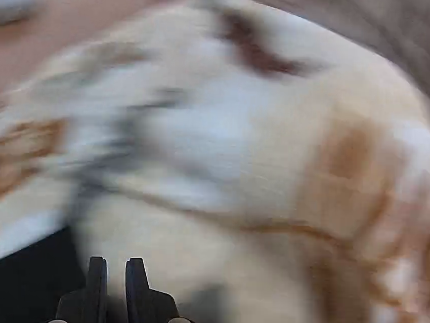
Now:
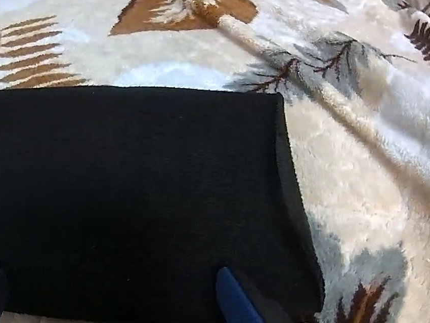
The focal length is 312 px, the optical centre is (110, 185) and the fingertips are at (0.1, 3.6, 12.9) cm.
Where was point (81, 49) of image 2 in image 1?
out of view
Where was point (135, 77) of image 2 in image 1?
out of view
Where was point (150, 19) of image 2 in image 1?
out of view
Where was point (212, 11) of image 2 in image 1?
[31, 158]
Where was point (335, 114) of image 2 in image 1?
[133, 196]
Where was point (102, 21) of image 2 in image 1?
out of view
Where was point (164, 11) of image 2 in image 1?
[4, 174]
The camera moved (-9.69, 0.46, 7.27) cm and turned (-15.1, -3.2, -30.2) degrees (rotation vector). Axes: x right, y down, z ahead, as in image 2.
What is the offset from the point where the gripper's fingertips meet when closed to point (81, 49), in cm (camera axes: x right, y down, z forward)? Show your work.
In image 1: out of view, so can't triangulate
Estimated depth ≈ 21.1 cm
Right of the camera ≈ -2.1 cm
Down from the camera ≈ -9.9 cm
Offset = (right, down, depth) - fingertips = (-2.1, -9.9, 21.1) - (0.1, 3.6, 12.9) = (-2.2, -13.5, 8.2) cm
Would the fingertips close on that exact spot? no
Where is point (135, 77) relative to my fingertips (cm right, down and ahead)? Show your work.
In image 1: out of view, so can't triangulate
Estimated depth ≈ 18.5 cm
Right of the camera ≈ 1.6 cm
Down from the camera ≈ -6.7 cm
Offset = (right, down, depth) - fingertips = (1.6, -6.7, 18.5) - (0.1, 3.6, 12.9) = (1.5, -10.3, 5.6) cm
Would the fingertips close on that exact spot? no
